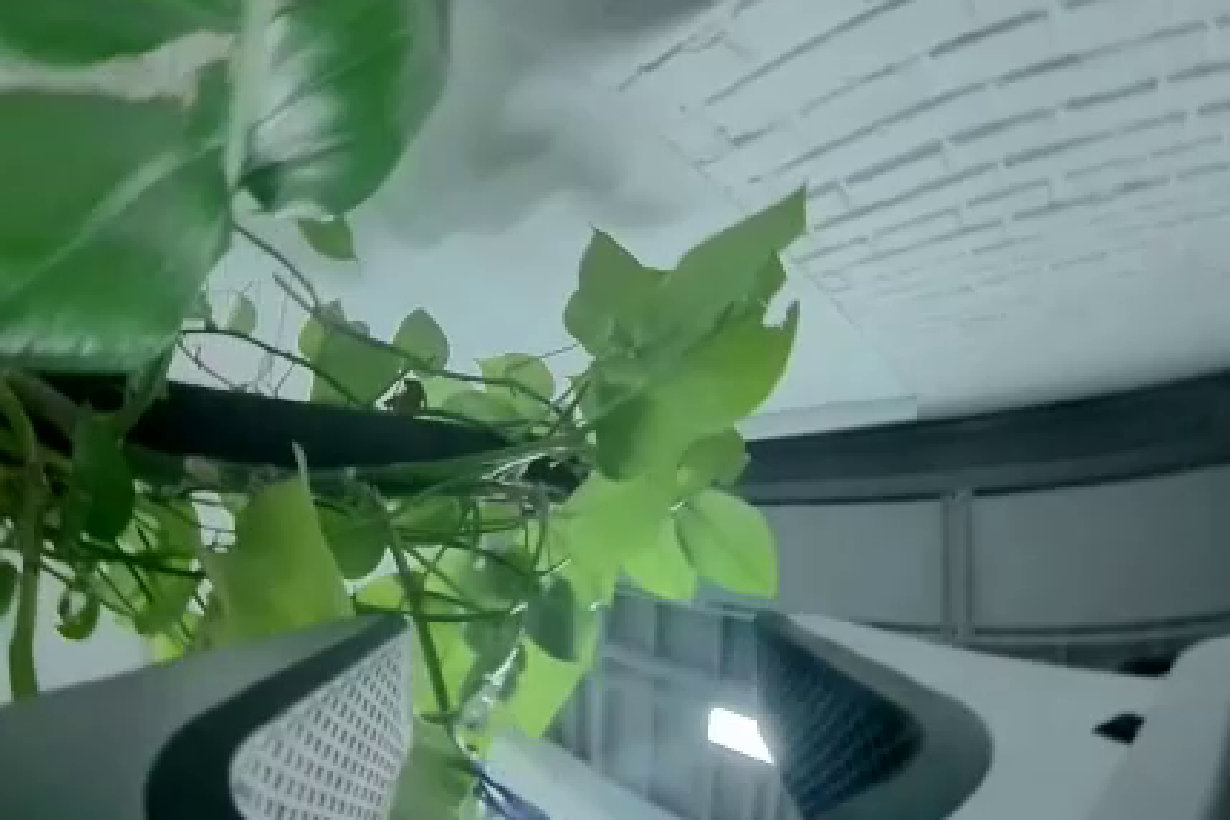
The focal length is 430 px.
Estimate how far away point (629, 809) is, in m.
2.41
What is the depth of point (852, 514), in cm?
173.7
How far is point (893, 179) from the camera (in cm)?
41.9
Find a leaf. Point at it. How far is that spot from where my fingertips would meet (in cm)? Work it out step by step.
Where the fingertips would meet: pixel (622, 609), depth: about 11.0 cm
Leaf: pixel (726, 540), depth: about 55.4 cm
Ahead = object depth - fingertip depth = 55.4 - 11.0 = 44.4 cm
Right of the fingertips: about 17.1 cm
Down from the fingertips: about 12.1 cm
Total distance = sqrt(ahead^2 + right^2 + down^2) = sqrt(44.4^2 + 17.1^2 + 12.1^2) = 49.1 cm
